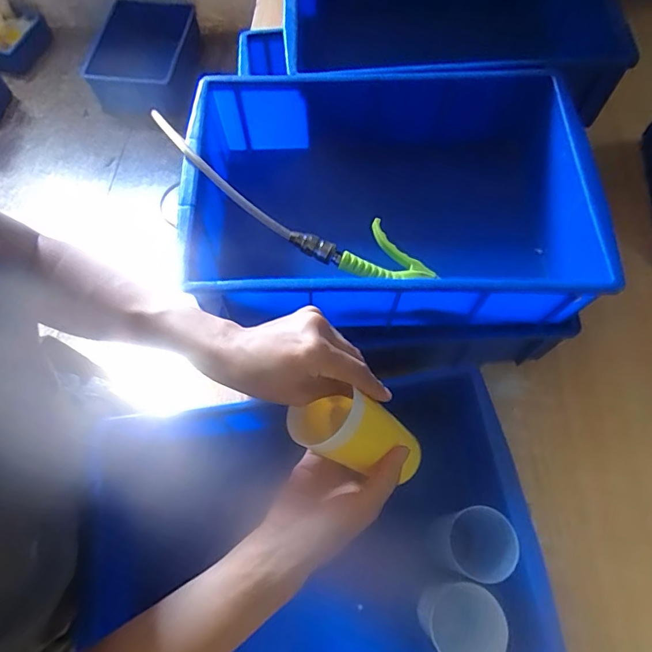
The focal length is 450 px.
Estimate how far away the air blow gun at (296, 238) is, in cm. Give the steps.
Edge pixels: (176, 147), (436, 274)
Actual size ≈ 30.1 cm
Apparent size = √((436 − 176)² + (274 − 147)²) = 289 px
Distance = focal length × actual size / apparent size = 450 × 30.1 / 289 = 46.9 cm
